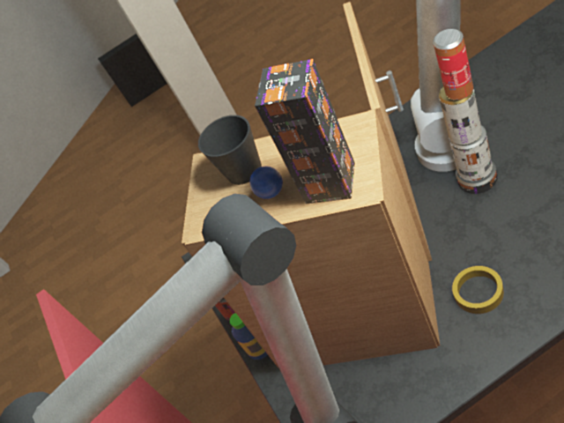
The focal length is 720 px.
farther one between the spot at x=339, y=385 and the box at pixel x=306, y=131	The spot at x=339, y=385.
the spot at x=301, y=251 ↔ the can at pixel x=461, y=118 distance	478 millimetres.
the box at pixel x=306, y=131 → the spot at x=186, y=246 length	294 millimetres.
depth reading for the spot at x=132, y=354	902 millimetres.
